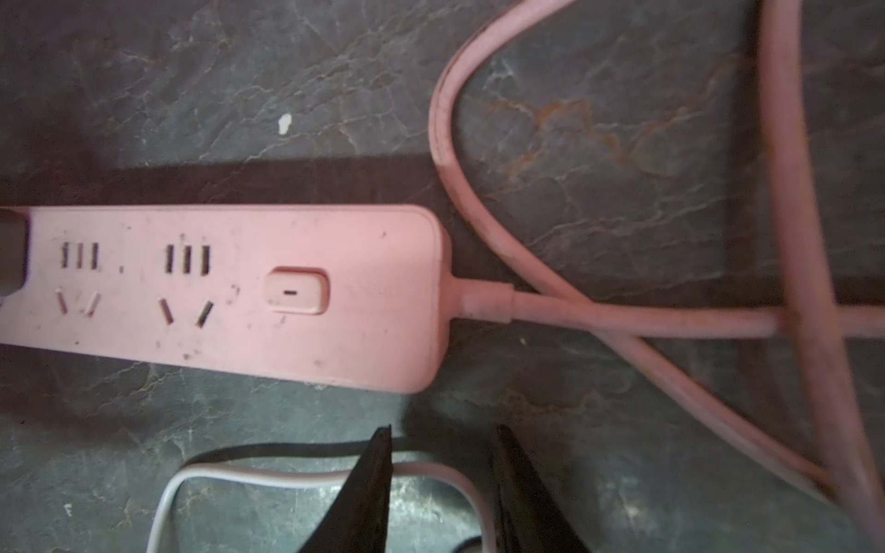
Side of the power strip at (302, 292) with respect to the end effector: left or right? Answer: Left
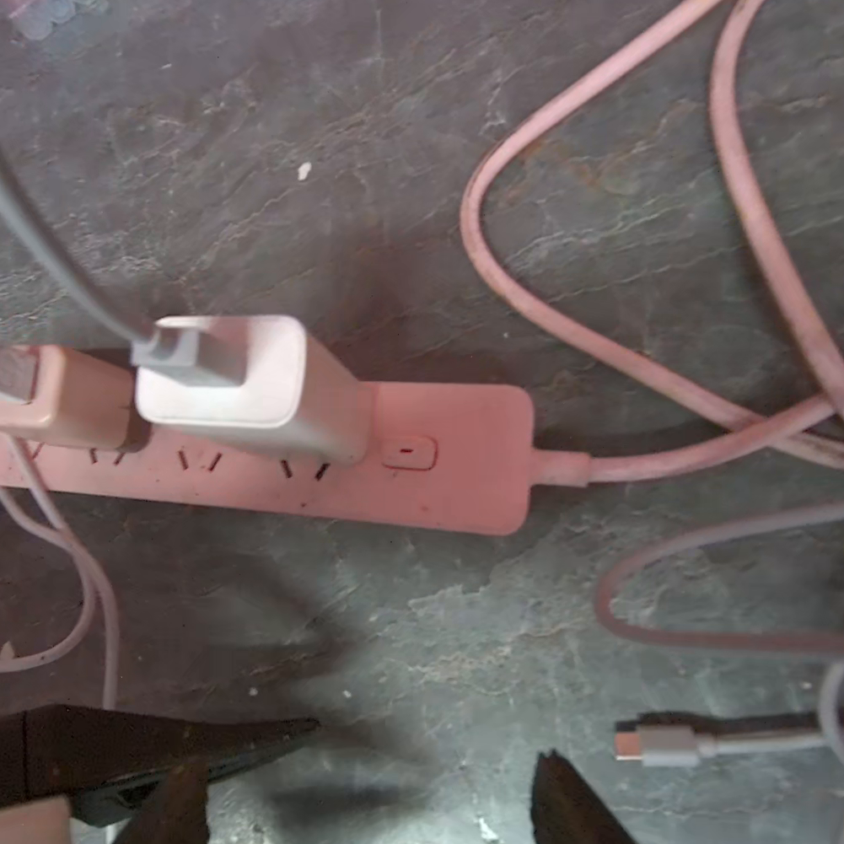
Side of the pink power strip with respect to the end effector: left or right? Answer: Right
